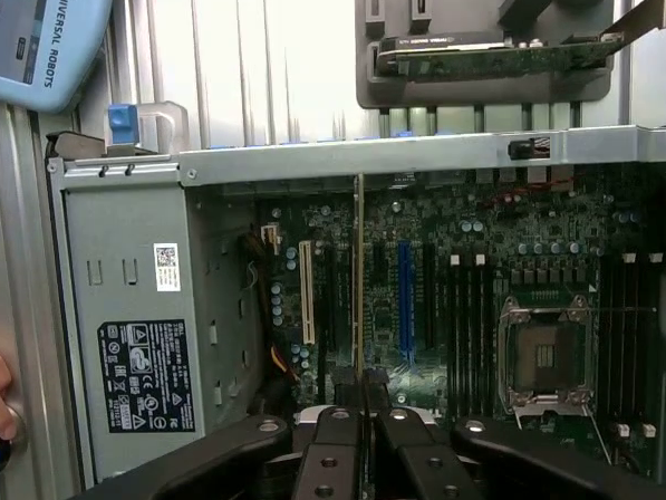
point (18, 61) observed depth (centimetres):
36.0
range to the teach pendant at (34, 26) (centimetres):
35.4
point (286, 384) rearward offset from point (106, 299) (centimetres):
8.8
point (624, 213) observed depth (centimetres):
34.6
